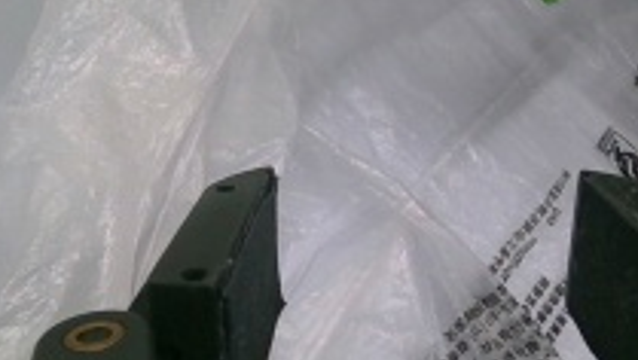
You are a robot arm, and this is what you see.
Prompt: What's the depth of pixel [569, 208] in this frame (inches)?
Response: 8.0

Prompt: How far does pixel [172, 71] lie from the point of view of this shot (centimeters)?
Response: 17.0

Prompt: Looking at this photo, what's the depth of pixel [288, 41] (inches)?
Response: 7.4

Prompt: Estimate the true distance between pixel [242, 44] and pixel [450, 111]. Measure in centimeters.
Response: 6.5

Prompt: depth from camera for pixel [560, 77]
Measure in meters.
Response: 0.226

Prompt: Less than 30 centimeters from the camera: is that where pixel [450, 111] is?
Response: yes

